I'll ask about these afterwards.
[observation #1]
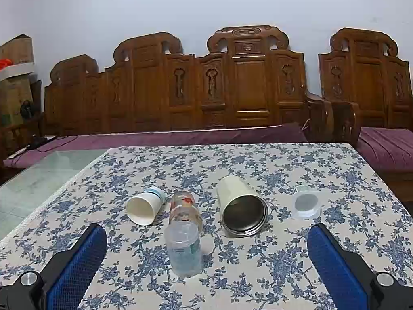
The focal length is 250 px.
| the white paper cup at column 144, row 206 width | 2.5 in |
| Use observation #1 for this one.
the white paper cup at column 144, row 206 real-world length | 3.9 in |
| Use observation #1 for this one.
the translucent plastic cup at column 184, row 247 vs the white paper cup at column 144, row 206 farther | The white paper cup |
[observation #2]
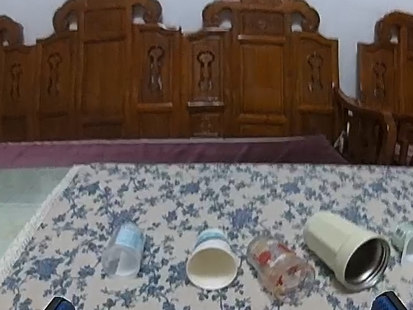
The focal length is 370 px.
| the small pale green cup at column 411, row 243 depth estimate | 22.0 in |
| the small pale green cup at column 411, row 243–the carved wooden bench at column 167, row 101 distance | 48.9 in |
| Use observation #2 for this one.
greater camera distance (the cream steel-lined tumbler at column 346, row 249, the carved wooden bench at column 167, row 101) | The carved wooden bench |
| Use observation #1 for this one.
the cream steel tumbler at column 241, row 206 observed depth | 19.5 in |
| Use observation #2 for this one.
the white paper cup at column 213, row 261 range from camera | 20.0 in |
